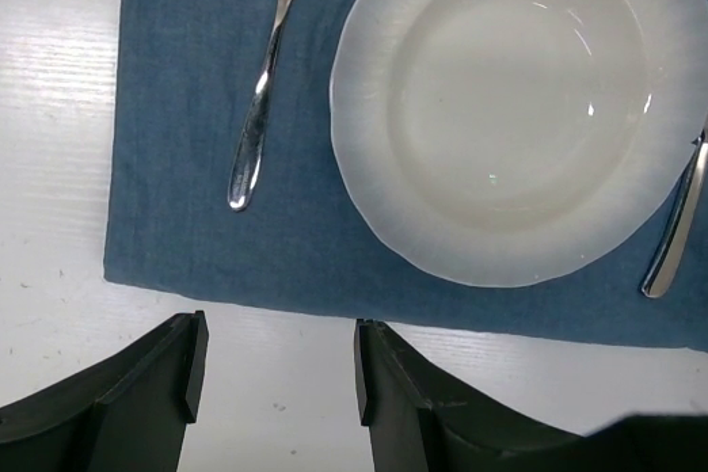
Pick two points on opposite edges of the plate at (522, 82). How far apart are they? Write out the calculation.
Physical size ≈ 20.6 cm
Edges: (331, 113), (705, 113)
Apparent size = 705 - 331 = 374 px
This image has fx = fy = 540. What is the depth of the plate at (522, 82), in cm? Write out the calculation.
Distance from the camera = focal length · physical size / apparent size = 540 · 20.6 / 374 = 29.7 cm
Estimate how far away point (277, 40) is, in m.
0.298
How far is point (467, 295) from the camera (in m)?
0.348
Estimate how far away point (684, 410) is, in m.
0.398
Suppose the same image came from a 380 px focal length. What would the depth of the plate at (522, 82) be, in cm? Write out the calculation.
Distance from the camera = focal length · physical size / apparent size = 380 · 20.6 / 374 = 20.9 cm
